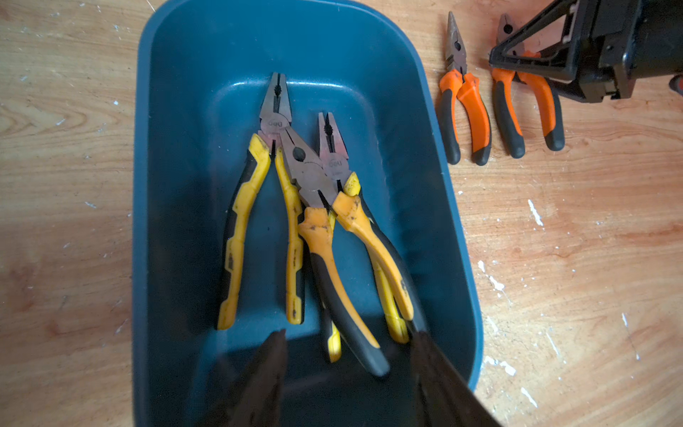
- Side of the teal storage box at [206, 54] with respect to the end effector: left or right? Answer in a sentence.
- The lateral correction needed for the teal storage box at [206, 54] is to the left.
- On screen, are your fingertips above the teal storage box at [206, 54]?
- No.
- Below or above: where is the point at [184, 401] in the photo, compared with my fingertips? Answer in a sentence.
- In the photo, the point at [184, 401] is below the fingertips.
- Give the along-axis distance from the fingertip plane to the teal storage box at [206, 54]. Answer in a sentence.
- In the pointing direction, the distance still to close between the jaws and the teal storage box at [206, 54] is 12.2cm.
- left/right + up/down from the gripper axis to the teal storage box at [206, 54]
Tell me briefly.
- Go 9.2cm left and 10.1cm up.
